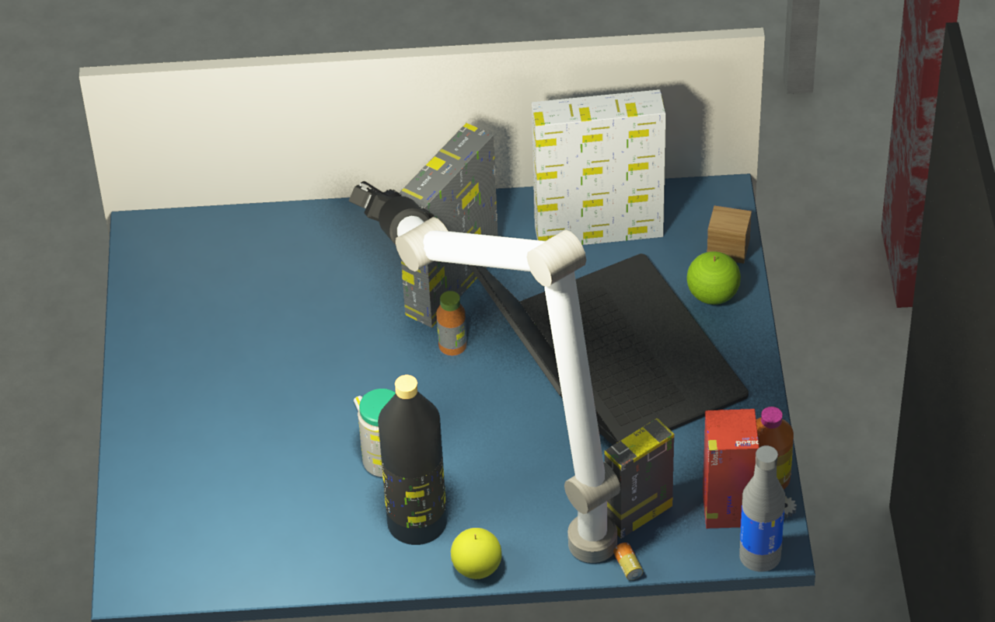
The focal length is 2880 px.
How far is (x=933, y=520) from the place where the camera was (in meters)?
4.899

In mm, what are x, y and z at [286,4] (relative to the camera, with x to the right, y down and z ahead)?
(-468, -680, 6388)

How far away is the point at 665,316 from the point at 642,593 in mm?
509

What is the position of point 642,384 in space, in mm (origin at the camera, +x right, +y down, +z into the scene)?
(220, 112, 4377)

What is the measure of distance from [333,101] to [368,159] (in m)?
0.141

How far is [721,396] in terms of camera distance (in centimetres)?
435.7

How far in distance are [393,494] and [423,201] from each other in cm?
45.9

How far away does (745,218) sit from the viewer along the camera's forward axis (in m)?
4.529

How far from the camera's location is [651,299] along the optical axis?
449.2cm

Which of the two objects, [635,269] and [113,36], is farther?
[113,36]

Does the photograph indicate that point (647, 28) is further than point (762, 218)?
Yes

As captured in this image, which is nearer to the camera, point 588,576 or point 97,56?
point 588,576

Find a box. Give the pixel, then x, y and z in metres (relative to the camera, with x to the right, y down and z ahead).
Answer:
(727, 464), at (0.328, 0.218, 4.093)

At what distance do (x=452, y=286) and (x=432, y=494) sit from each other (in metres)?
0.468

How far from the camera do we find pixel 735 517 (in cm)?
418.4

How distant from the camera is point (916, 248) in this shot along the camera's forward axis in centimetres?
560.0

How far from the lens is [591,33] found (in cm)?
629.5

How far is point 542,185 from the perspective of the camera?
14.701 feet
